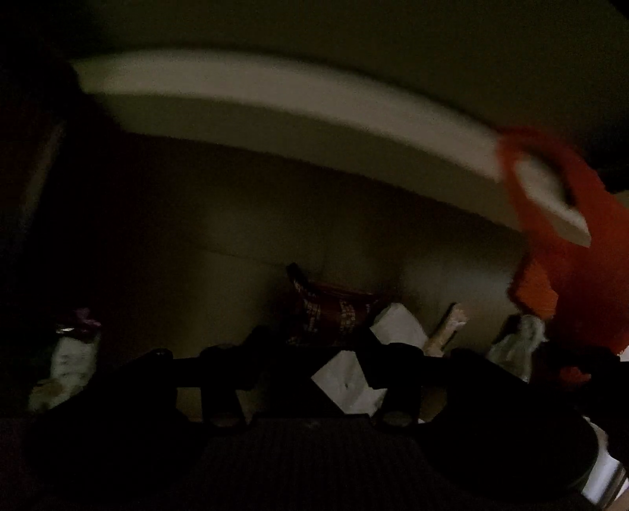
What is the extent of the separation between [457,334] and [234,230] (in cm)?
28.1

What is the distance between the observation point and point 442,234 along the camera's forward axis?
1.066ft

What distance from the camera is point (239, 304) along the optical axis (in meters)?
0.289

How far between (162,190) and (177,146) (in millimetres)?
53

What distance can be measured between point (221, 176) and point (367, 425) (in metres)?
0.289

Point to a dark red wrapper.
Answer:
(333, 310)

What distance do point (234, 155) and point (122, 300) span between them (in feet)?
0.661

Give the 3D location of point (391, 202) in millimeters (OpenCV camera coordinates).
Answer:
(83, -65, 318)

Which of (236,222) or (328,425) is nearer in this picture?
(328,425)

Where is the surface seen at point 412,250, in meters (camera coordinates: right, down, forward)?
(0.108, -0.012, 0.318)

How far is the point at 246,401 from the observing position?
0.927 feet

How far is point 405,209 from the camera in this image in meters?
0.320

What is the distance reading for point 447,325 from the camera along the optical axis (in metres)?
0.318

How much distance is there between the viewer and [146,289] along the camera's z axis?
27.5 centimetres

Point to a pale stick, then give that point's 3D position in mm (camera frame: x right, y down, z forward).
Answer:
(447, 328), at (155, 79, 318)

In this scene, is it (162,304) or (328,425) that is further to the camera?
(162,304)

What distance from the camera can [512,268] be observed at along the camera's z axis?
339 millimetres

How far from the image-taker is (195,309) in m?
0.282
